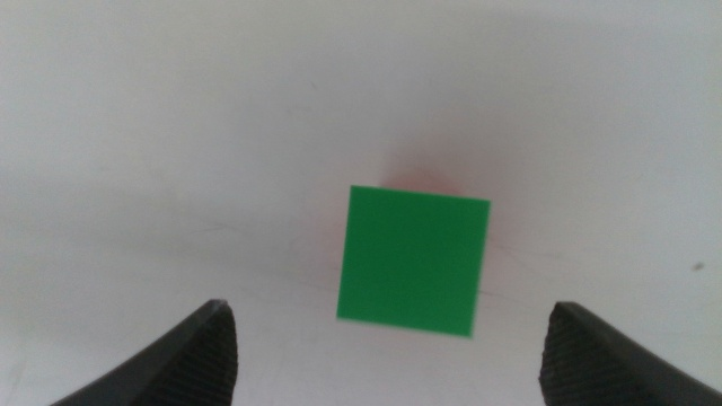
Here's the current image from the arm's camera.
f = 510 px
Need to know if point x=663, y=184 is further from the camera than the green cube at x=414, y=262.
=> yes
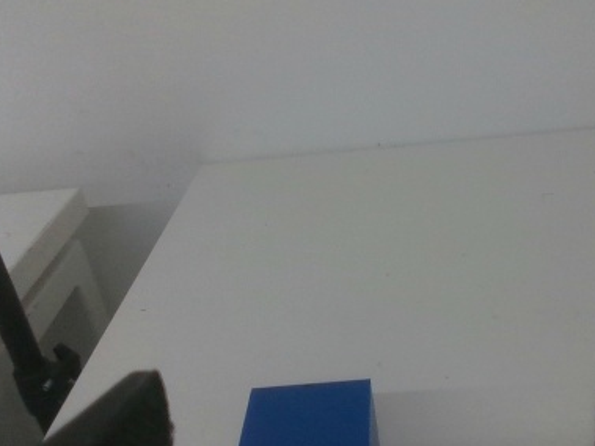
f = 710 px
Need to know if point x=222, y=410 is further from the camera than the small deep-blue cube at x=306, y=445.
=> yes
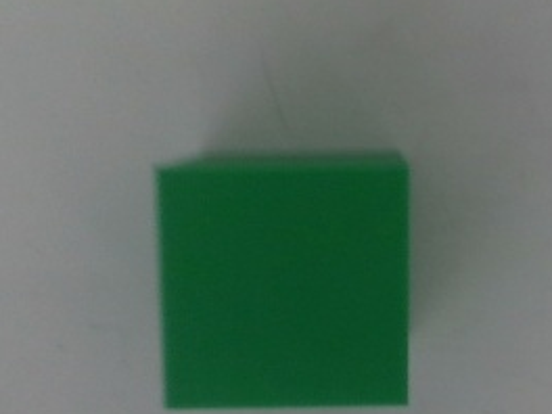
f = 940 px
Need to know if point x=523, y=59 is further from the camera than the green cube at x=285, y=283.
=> yes
